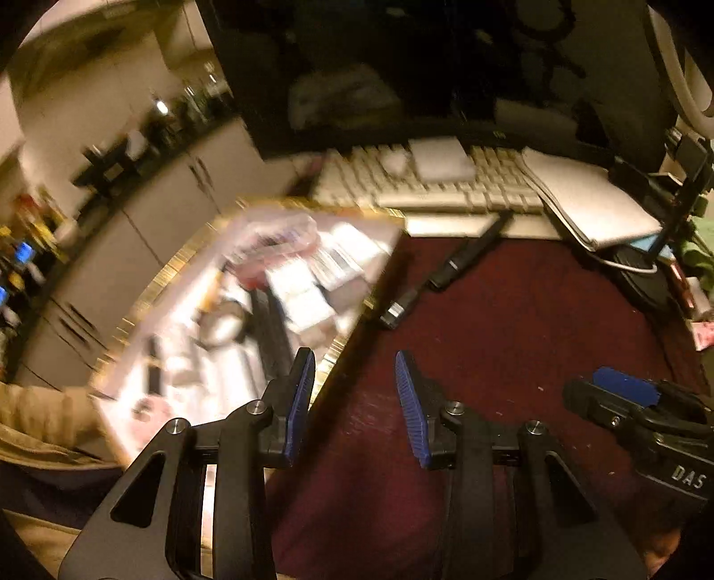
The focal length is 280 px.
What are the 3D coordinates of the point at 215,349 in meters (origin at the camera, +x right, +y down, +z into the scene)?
(-0.115, 0.046, 0.203)

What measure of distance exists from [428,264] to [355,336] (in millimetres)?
112

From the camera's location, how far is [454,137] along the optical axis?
31.3 cm

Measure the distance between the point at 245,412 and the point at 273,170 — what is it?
1605mm

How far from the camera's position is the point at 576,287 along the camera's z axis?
0.211m

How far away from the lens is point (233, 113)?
105.2cm

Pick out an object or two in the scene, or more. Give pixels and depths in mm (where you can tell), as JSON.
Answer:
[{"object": "gold-rimmed white tray", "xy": [180, 263], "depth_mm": 269}, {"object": "clear pouch", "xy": [272, 239]}, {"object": "cream keyboard", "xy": [446, 187], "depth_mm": 294}, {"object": "dark monitor", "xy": [402, 66], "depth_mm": 243}]

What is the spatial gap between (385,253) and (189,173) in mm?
1049

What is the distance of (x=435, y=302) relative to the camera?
233mm

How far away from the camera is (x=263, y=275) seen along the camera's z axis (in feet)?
0.846

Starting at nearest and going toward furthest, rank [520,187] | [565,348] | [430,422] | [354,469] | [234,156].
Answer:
[430,422]
[354,469]
[565,348]
[520,187]
[234,156]

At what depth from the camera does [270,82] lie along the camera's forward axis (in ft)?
0.895

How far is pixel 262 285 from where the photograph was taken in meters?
0.254

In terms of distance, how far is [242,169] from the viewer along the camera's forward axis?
1190 mm

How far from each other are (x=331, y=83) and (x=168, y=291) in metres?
0.320

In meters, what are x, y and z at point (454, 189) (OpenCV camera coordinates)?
(0.117, -0.121, 0.290)

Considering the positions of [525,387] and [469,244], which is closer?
[525,387]

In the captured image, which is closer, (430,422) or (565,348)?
(430,422)
